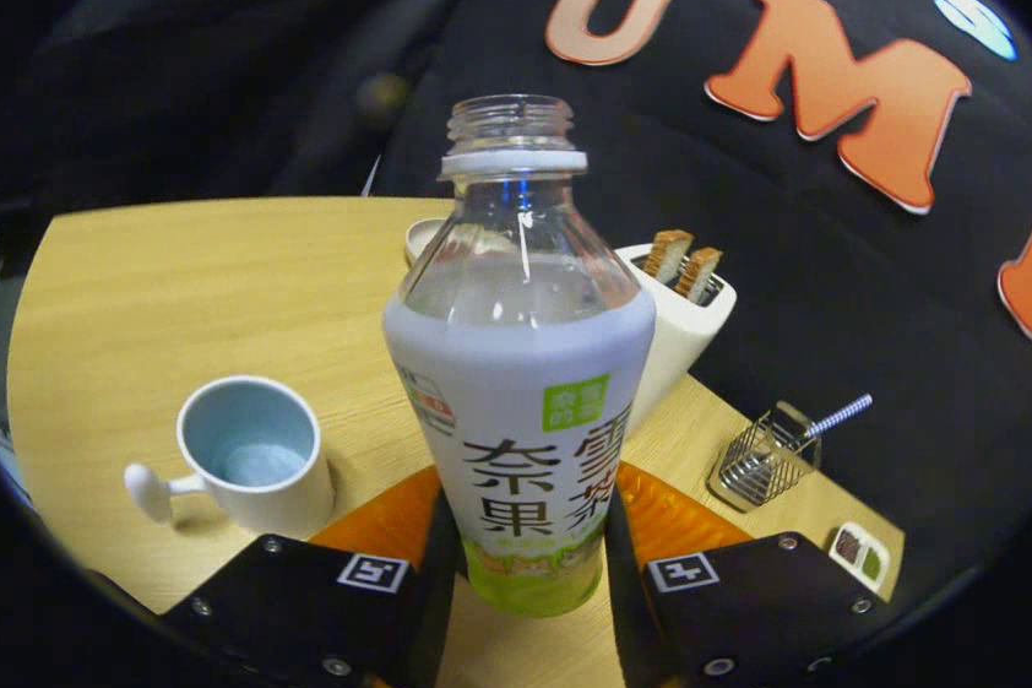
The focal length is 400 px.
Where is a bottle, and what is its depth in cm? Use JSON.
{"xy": [520, 308], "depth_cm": 7.0}
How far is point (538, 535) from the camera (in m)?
0.092
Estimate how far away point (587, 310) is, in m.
0.071
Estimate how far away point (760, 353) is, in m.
0.431
